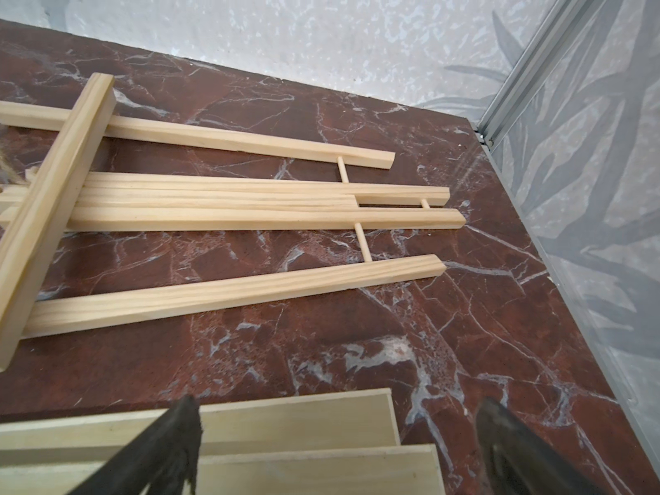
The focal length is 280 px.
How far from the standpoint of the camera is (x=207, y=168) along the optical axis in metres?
0.255

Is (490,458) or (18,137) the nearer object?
(490,458)

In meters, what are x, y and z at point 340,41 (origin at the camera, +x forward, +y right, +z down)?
(0.373, 0.014, -0.257)

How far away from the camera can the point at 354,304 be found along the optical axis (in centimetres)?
20.8

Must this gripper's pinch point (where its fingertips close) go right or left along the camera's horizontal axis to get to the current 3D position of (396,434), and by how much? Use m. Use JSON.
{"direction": "right", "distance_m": 0.036}

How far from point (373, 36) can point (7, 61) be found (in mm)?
394

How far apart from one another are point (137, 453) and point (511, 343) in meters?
0.242

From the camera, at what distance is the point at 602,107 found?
12.14 inches

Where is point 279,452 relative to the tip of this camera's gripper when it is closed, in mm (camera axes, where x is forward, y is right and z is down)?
(47, -29, 47)

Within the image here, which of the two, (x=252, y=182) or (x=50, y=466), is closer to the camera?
(x=50, y=466)

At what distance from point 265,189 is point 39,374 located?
0.170m

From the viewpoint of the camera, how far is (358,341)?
0.193m

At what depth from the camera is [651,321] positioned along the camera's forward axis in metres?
0.249

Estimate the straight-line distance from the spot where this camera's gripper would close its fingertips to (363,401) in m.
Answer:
0.082

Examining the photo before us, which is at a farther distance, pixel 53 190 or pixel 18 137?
pixel 18 137

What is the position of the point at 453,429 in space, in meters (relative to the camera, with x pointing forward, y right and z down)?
(0.173, 0.078, 0.107)

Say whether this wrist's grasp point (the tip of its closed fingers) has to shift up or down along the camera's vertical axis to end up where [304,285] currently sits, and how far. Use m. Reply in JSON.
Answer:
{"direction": "up", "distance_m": 0.027}

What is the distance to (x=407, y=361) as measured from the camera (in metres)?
0.192

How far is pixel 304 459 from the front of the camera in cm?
14.2

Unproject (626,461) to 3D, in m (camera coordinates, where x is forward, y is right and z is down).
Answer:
(0.183, 0.202, 0.135)

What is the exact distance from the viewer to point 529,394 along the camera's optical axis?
0.644ft

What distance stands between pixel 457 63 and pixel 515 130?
0.433 ft

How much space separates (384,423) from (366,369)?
0.031m

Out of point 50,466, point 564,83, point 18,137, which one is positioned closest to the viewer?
point 50,466

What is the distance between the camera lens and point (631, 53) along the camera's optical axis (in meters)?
0.285

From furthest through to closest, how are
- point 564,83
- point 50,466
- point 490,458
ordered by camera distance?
point 564,83 > point 50,466 > point 490,458

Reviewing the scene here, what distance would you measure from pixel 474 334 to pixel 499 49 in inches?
15.04
